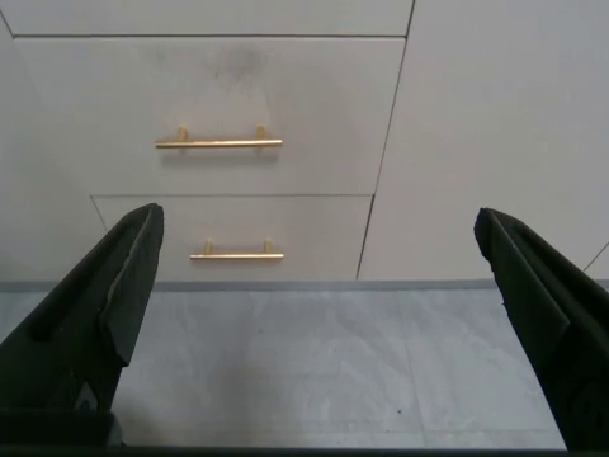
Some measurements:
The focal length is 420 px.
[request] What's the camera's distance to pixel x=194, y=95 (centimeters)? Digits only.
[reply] 48.6
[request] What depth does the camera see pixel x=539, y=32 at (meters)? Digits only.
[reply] 0.449
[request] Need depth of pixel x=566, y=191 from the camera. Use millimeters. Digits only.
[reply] 649
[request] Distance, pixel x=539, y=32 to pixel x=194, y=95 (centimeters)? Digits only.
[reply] 38.7
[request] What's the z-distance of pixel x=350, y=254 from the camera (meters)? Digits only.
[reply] 0.751
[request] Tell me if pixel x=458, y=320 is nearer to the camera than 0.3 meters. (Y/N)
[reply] N.
